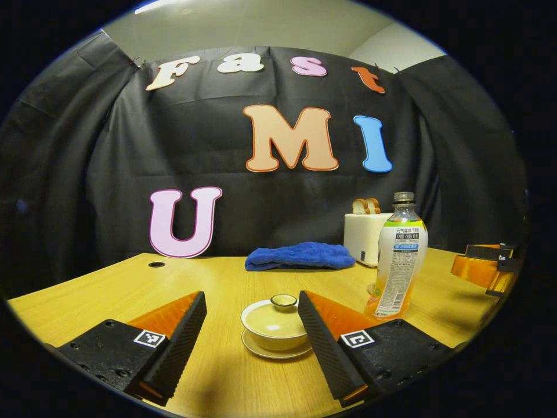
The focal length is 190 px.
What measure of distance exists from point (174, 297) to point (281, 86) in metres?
0.951

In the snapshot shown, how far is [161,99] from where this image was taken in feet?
1.957

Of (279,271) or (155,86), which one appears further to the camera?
(155,86)

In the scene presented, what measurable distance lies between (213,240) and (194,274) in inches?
9.31

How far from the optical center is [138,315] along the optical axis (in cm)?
17.2

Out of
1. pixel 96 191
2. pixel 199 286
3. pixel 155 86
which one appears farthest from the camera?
pixel 155 86

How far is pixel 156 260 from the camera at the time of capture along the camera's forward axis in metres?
0.493

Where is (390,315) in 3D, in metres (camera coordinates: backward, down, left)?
(-0.149, 0.133, -0.133)

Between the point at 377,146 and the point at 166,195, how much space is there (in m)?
0.881

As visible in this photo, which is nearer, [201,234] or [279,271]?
[279,271]

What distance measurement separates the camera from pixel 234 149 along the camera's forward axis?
2.157ft

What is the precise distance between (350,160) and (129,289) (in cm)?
83.3

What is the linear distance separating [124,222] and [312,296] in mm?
720

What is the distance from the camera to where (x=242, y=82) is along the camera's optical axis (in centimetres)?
66.5

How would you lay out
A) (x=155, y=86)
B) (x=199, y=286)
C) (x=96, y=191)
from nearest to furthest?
(x=199, y=286), (x=96, y=191), (x=155, y=86)

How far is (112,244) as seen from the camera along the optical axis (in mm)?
467

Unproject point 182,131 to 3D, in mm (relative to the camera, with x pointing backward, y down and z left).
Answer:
(-619, -362, 376)

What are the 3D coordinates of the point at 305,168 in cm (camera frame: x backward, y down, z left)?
(-67.9, -17.1, -10.4)

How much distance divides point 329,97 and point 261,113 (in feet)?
1.145

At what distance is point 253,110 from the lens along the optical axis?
0.648 meters

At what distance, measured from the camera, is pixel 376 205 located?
1.668ft

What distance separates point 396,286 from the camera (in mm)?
155

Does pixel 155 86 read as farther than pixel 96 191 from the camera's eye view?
Yes
